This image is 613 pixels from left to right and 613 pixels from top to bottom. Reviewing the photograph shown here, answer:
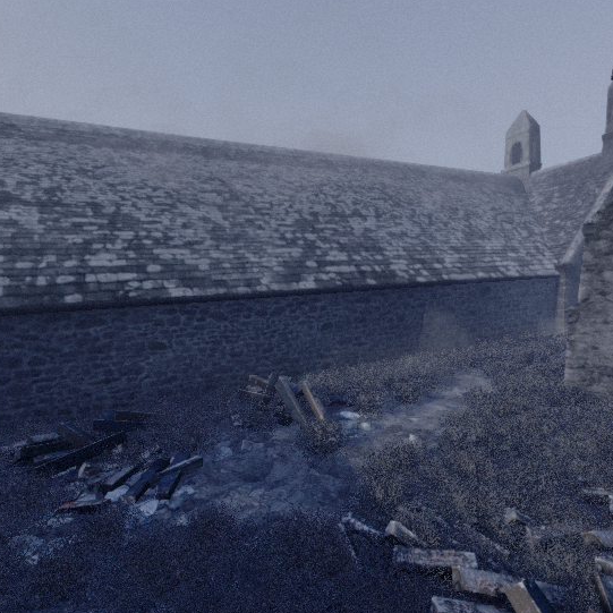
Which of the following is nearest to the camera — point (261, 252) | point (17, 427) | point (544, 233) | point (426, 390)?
point (17, 427)

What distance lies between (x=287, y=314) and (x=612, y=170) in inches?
742

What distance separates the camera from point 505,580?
3.09m

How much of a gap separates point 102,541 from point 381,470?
3.75 metres

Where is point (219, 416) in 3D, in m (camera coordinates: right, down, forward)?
(-1.97, 2.50, 8.17)

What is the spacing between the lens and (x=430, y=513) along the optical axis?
4245 millimetres

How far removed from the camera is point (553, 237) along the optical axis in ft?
57.6

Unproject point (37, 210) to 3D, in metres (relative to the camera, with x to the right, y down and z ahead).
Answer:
(-7.04, -2.52, 9.73)

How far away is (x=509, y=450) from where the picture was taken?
591cm

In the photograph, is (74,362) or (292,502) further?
(74,362)

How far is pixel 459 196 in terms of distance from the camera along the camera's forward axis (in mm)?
18573

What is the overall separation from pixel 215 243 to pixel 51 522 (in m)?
7.68

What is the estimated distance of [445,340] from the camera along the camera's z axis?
42.8 feet

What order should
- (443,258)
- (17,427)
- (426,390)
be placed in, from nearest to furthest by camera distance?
(17,427), (426,390), (443,258)

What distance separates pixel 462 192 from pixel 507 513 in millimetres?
18232

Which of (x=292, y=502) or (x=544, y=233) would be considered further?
(x=544, y=233)

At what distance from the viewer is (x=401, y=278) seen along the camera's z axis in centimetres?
1199

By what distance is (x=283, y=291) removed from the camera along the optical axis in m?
10.0

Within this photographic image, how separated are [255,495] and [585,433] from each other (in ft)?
17.4

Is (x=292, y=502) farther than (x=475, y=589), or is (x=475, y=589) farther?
(x=292, y=502)

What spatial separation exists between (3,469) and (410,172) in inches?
773

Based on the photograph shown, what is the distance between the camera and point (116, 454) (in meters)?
6.24

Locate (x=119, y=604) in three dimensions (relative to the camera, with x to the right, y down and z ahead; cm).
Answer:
(-178, 284, 338)
